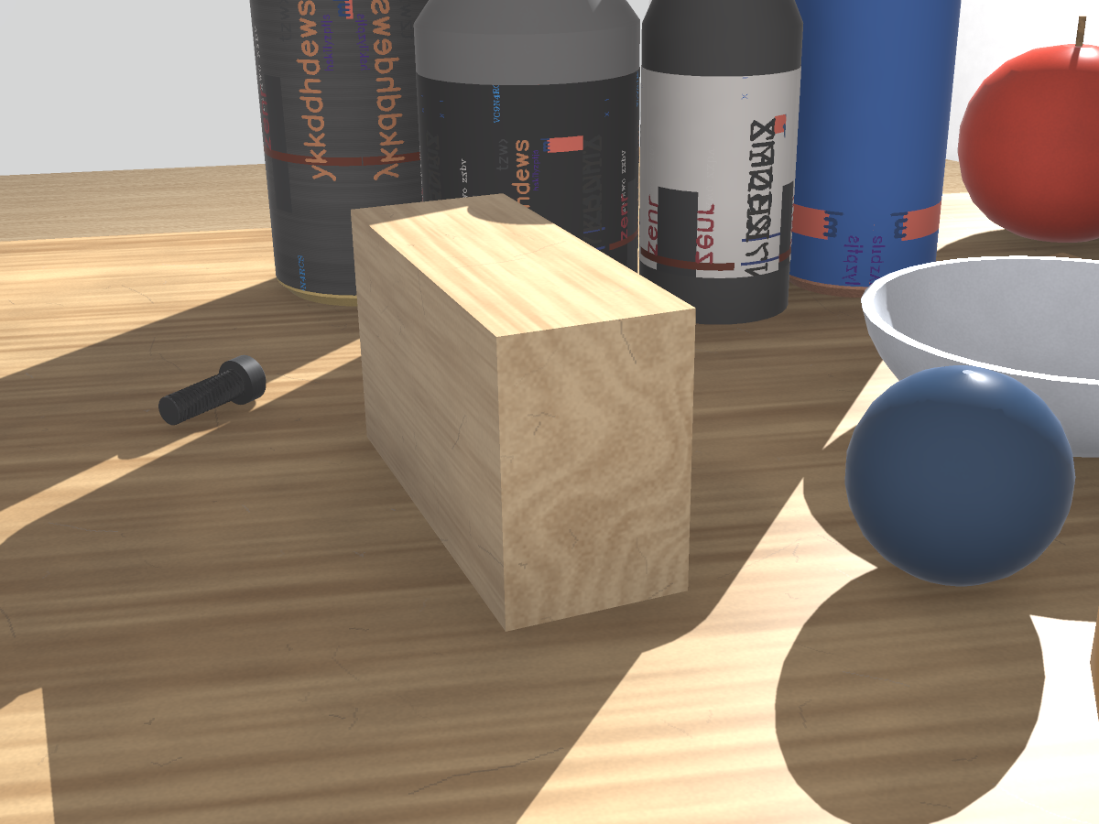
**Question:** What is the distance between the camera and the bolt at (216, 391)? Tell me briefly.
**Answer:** The camera is 0.35 m from the bolt at (216, 391).

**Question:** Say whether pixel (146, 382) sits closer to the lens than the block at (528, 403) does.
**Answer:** no

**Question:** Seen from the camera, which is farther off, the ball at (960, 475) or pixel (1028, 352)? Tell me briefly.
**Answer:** Pixel (1028, 352) is farther.

